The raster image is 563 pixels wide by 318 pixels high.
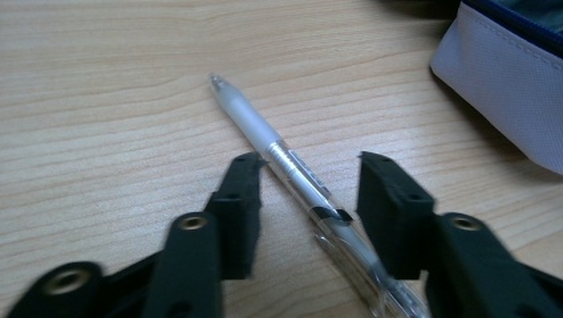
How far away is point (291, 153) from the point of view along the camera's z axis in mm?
120

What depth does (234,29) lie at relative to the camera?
17.1 cm

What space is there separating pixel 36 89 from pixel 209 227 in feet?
0.445

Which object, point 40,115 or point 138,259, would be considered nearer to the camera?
point 138,259

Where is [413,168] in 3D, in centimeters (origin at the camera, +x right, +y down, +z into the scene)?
(5.9, 0.4, 12.9)

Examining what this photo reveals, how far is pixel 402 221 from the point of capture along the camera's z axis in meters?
0.070

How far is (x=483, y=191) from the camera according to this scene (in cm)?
12.5

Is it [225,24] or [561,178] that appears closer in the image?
[561,178]

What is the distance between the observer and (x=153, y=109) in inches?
5.39

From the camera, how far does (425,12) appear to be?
192mm

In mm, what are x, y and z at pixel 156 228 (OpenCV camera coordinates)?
(-48, 26, 109)

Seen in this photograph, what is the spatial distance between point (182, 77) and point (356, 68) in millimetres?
94

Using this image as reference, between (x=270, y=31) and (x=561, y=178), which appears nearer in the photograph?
(x=561, y=178)

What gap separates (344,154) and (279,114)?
1.44 inches

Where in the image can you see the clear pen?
(286, 162)

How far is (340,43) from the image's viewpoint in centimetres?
17.0

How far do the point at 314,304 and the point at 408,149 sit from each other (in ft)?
0.266

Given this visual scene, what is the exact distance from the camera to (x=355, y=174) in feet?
0.413
